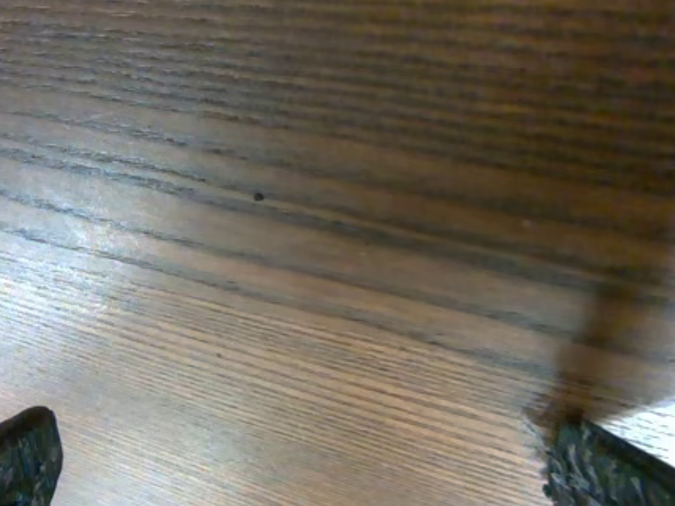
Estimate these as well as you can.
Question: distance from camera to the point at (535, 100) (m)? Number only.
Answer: 0.074

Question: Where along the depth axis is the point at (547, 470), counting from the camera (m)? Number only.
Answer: 0.099

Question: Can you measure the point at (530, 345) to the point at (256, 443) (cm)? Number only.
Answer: 7.4

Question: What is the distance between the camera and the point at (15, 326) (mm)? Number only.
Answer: 143

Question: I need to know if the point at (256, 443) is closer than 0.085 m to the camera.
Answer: no

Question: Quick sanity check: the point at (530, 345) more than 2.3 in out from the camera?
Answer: yes

